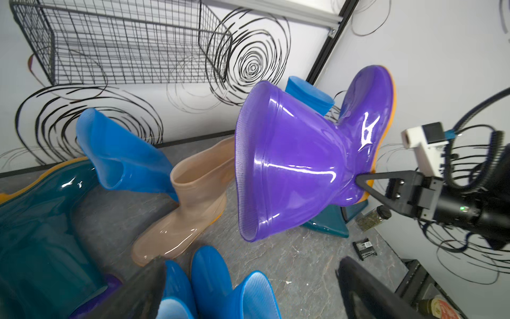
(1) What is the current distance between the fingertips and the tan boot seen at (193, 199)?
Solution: 23.5 centimetres.
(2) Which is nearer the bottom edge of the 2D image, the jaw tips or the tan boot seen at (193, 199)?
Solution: The jaw tips.
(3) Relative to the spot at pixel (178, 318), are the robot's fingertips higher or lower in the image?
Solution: Higher.
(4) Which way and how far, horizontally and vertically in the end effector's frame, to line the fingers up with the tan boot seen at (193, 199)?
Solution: Left 10.3 centimetres, down 10.4 centimetres.
